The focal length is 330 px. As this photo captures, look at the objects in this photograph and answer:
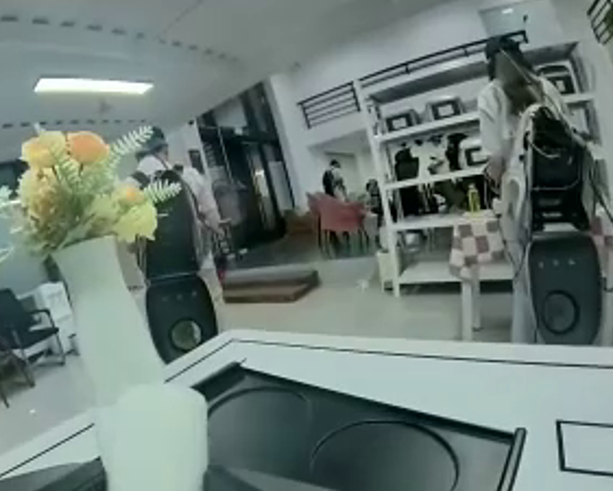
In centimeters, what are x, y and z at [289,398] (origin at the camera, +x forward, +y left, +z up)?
(25.4, 0.8, -12.1)

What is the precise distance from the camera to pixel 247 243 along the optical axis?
5.263 meters

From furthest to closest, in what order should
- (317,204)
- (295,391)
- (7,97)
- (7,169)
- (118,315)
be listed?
(317,204), (7,169), (7,97), (118,315), (295,391)

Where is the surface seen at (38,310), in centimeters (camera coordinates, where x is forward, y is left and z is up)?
(249.2, 262.6, -58.3)

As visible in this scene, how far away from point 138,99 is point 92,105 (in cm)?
58.7

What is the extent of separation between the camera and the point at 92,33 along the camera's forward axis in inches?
88.51

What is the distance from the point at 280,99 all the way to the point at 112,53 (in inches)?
112.06

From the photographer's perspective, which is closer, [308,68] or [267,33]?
[267,33]

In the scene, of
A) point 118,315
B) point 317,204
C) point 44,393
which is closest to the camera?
point 118,315

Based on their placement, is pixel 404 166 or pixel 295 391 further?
pixel 404 166

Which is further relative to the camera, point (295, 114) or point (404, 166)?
point (295, 114)

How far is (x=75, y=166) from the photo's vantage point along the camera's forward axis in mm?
240

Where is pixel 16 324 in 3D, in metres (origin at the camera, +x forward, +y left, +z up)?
(2.241, 2.710, -0.677)

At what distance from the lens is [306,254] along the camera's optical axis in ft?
17.252

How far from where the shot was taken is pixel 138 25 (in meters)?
2.485

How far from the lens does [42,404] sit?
1.728 m

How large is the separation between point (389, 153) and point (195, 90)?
2488 mm

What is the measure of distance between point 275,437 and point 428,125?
332.9cm

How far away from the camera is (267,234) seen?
5432mm

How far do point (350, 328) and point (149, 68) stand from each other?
321.2 centimetres

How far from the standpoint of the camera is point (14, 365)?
2.133 metres

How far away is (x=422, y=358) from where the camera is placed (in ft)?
1.429

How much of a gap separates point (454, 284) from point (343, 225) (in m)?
1.883
